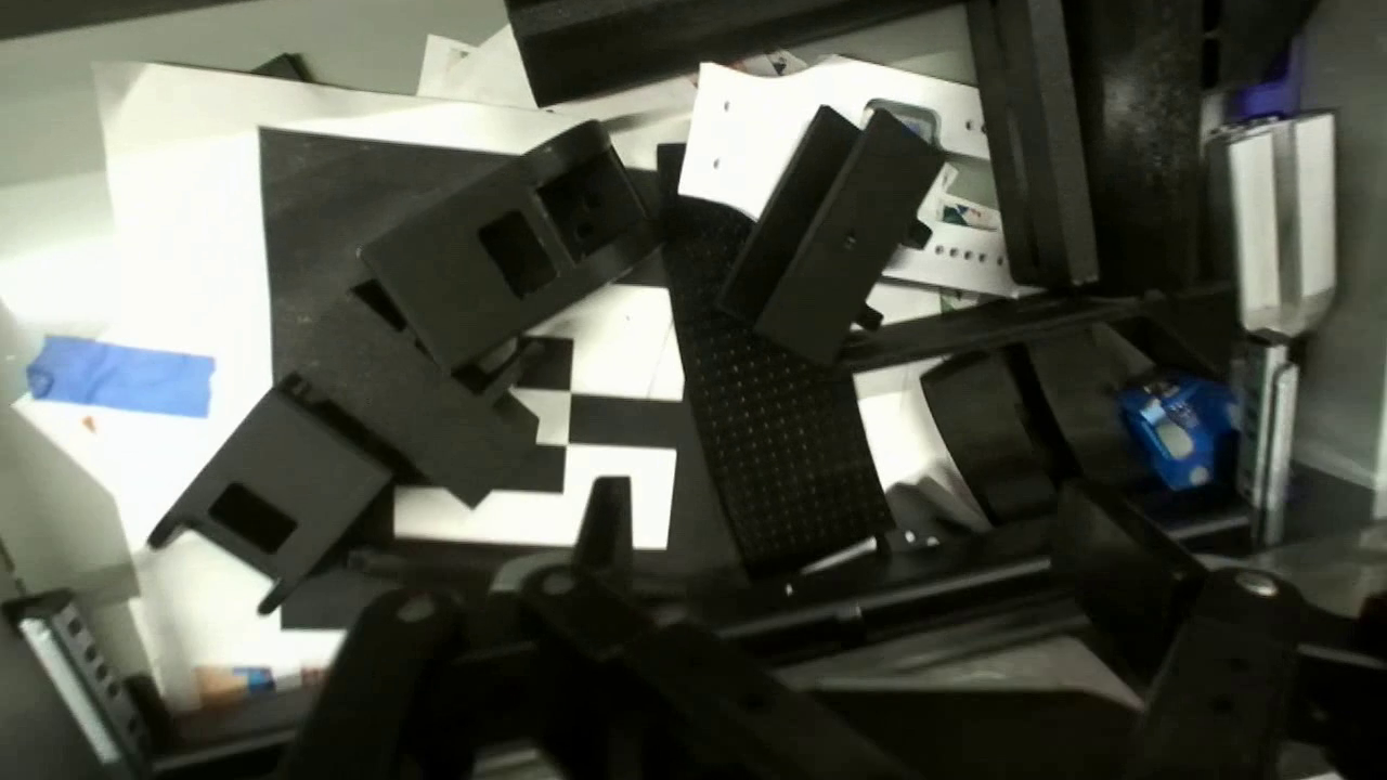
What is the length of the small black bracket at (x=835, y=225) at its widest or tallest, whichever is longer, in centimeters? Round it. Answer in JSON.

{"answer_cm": 8}

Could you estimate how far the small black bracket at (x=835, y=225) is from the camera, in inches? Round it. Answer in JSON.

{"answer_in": 10}

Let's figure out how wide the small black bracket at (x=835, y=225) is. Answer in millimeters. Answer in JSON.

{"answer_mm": 45}

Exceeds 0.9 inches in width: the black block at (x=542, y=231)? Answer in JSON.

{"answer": true}

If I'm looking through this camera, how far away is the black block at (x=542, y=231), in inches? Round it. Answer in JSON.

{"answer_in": 9}

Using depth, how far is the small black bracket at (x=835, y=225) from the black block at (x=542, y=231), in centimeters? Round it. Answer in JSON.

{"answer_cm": 9}

